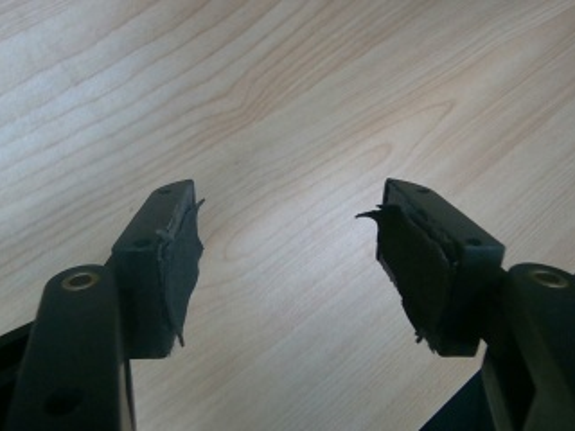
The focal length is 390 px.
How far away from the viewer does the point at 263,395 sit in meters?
0.178

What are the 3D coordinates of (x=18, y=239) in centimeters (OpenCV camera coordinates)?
(-10.9, 1.0, 15.1)

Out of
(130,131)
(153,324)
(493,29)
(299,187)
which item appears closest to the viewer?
(153,324)

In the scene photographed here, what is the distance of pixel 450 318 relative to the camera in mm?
83

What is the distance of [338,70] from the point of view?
0.201 metres

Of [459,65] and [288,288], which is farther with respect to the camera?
[459,65]

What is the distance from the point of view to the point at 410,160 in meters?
0.211

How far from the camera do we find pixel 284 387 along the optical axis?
0.181m

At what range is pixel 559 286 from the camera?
0.239 feet

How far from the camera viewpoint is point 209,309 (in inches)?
6.80

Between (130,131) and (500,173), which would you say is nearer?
(130,131)

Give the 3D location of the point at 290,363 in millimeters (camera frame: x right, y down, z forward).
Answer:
(1, 69, 183)

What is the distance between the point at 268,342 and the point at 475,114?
16.9 centimetres

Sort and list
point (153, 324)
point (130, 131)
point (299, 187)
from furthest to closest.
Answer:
point (299, 187) → point (130, 131) → point (153, 324)

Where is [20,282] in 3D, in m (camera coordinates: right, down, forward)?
(-0.108, 0.027, 0.150)

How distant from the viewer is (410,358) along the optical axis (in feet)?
0.664

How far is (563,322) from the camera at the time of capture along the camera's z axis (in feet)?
0.210

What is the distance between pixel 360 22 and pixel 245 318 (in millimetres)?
162

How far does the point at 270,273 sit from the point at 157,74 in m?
0.105

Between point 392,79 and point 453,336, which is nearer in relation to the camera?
point 453,336

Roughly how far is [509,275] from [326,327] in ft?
0.403

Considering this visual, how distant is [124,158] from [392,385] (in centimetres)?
16.8

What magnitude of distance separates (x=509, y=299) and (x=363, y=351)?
13.1cm
